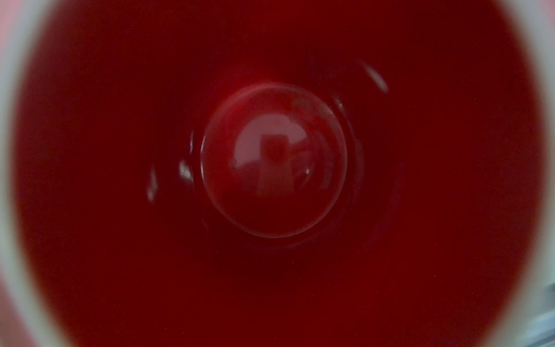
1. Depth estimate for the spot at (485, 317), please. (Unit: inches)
~2.0 inches.
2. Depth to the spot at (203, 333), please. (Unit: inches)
~2.4 inches.
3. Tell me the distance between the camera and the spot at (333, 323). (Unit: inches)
~2.5 inches.
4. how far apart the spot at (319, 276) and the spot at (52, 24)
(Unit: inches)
~4.6 inches.
